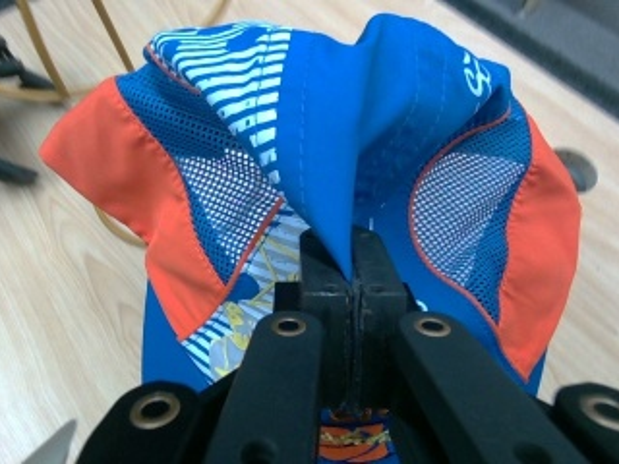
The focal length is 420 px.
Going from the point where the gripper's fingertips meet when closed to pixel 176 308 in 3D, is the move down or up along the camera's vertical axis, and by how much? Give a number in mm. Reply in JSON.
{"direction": "down", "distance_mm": 20}

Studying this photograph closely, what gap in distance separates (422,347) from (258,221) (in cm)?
7.6

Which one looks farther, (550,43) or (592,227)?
(550,43)

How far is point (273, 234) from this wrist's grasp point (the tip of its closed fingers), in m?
0.025

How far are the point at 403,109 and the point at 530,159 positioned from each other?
54 millimetres

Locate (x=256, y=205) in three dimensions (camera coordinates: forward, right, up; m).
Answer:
(0.131, -0.017, 0.008)

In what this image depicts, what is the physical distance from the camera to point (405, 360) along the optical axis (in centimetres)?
6.8

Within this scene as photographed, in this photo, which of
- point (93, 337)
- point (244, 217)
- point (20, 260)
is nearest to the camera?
point (244, 217)

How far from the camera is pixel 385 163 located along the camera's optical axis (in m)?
0.123

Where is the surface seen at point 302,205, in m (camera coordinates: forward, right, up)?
(0.093, -0.002, 0.006)

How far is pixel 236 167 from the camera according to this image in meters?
0.132

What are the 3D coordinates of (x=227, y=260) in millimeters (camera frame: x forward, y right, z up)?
(135, -26, -9)

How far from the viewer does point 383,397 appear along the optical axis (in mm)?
82

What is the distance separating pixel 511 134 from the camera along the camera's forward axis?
0.443 feet

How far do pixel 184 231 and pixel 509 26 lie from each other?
153.3 centimetres

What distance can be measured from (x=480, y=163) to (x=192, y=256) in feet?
0.321

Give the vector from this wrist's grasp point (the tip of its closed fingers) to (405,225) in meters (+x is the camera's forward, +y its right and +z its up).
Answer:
(0.022, 0.024, 0.009)

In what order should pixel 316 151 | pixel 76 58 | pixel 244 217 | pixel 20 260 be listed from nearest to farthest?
pixel 316 151
pixel 244 217
pixel 20 260
pixel 76 58

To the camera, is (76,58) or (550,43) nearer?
(76,58)

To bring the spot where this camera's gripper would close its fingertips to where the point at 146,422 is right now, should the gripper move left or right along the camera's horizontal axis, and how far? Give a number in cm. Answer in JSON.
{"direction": "left", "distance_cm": 2.8}

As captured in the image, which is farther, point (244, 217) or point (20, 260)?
point (20, 260)

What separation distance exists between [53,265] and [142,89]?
276mm

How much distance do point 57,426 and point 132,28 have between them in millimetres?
413

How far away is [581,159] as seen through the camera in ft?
1.291

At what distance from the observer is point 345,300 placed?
0.268ft

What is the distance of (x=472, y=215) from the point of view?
0.136 metres

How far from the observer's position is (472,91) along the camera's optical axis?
0.119 m
